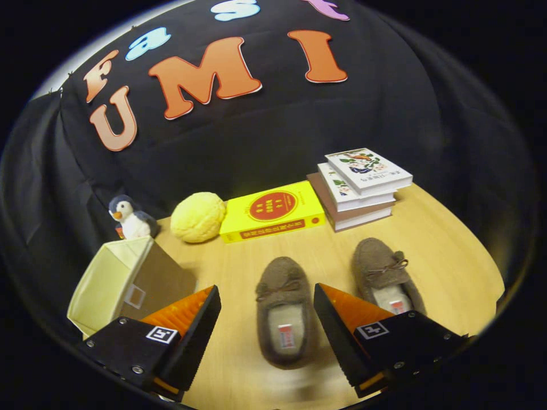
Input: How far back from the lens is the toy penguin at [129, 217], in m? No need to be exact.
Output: It's about 0.48 m away.
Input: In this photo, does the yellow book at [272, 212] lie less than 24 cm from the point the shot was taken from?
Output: No
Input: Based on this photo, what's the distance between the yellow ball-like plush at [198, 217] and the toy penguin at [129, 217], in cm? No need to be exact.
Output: I'd say 29 cm.
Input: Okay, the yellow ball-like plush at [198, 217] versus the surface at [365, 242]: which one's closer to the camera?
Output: The surface at [365, 242], by the look of it.
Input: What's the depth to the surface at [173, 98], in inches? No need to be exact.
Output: The depth is 19 in.
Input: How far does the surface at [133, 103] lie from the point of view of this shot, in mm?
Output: About 464 mm.
